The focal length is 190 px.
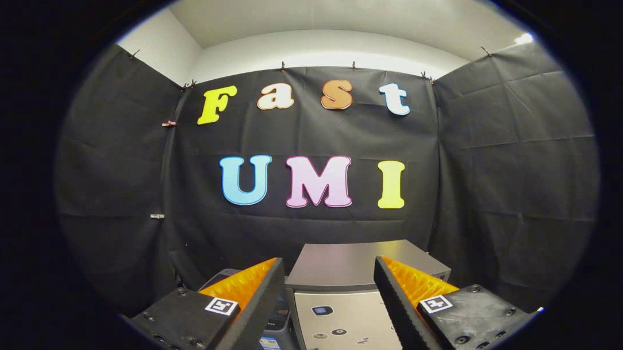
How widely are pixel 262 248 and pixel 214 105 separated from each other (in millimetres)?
1141

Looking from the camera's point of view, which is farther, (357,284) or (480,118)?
(480,118)

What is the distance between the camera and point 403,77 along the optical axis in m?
1.104

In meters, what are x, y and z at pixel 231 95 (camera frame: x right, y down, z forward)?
(-0.578, -0.646, 1.139)

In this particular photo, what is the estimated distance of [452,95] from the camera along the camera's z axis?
0.896 m

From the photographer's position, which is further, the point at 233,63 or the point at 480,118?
the point at 233,63

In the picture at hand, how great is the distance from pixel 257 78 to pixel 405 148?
113.8cm

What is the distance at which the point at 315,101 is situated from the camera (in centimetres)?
108.5

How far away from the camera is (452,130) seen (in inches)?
36.30

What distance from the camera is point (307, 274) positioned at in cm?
37.9

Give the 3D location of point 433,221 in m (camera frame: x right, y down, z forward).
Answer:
(0.741, 0.320, 0.951)

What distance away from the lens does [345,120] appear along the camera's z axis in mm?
1059

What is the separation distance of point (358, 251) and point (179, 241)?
1.205 metres

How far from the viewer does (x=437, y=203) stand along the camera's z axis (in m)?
0.962

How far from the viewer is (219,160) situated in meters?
1.064

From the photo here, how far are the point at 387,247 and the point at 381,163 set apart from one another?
59.2cm

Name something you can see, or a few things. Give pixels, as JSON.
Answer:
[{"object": "grey box-shaped machine", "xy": [343, 329]}]

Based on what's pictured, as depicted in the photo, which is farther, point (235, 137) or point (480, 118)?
point (235, 137)
